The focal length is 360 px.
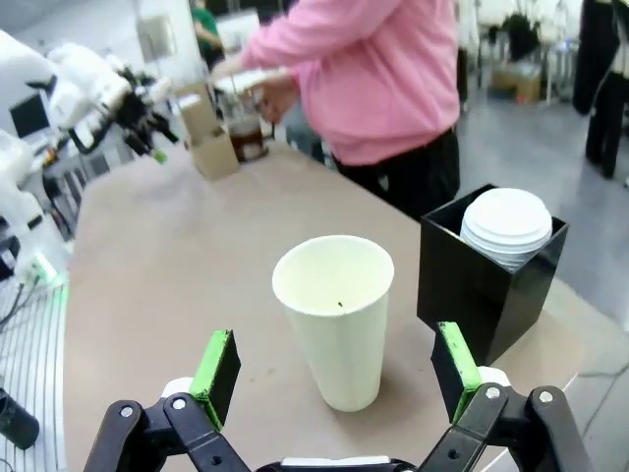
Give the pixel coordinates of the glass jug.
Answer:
[247, 138]

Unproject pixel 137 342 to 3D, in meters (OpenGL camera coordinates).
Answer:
(-0.251, -0.139, -0.448)

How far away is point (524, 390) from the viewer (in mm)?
307

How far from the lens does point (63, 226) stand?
218.1cm

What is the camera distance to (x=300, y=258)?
0.288m

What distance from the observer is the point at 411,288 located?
45.6 cm

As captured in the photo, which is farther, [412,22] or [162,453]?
[412,22]

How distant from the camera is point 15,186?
0.696 metres

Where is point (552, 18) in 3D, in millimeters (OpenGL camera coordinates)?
(3083, 2930, -3199)

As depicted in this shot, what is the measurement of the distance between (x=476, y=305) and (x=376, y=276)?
11.2 cm

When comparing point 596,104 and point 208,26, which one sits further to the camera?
point 208,26

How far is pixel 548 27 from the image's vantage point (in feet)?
10.801

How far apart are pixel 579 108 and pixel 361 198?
271.9 centimetres

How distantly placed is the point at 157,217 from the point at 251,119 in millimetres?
332

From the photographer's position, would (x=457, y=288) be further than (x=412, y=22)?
No

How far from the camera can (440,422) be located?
303mm

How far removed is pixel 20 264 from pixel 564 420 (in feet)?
3.809

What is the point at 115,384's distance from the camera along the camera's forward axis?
39.0 cm

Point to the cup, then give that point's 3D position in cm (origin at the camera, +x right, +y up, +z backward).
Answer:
(336, 319), at (1.4, -4.9, -23.0)
